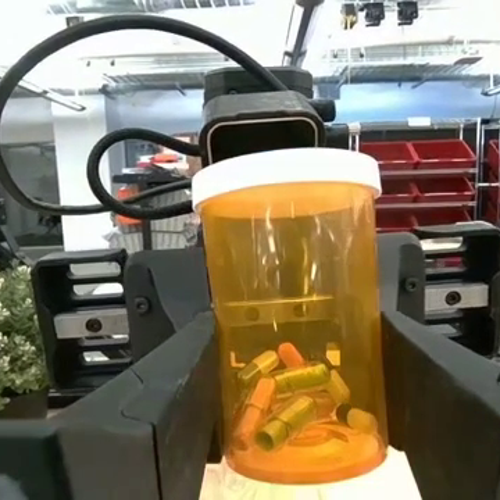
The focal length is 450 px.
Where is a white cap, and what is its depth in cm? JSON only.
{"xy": [304, 164], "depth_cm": 8.8}
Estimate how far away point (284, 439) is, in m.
0.089
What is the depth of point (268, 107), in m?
0.174
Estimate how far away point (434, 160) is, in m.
4.116
